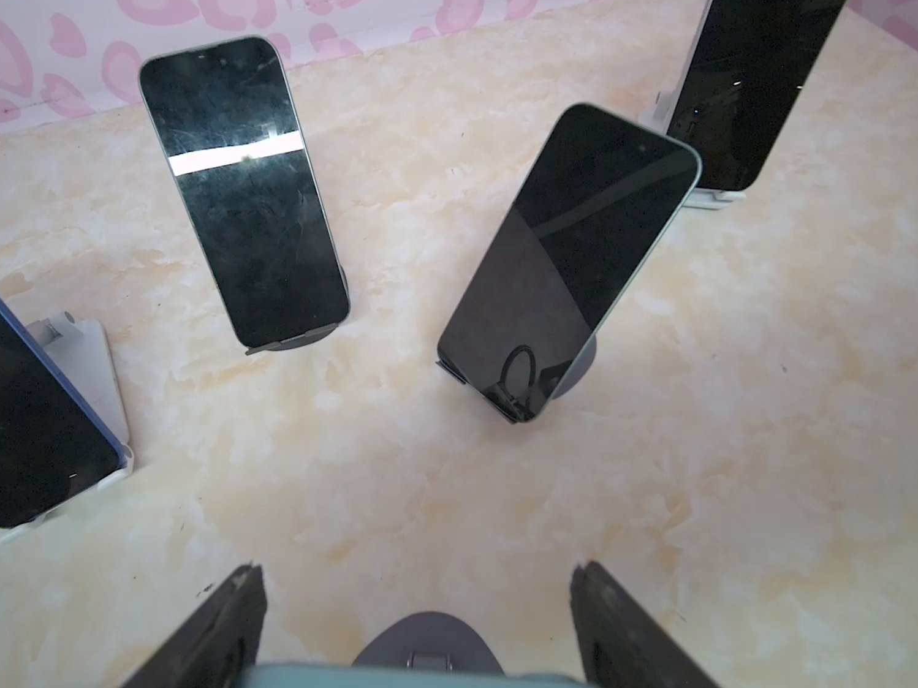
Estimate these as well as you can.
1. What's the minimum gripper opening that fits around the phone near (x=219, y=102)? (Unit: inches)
2.8
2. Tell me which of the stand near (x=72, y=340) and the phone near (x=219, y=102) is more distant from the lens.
stand
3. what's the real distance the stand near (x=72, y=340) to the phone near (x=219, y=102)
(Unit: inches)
7.7
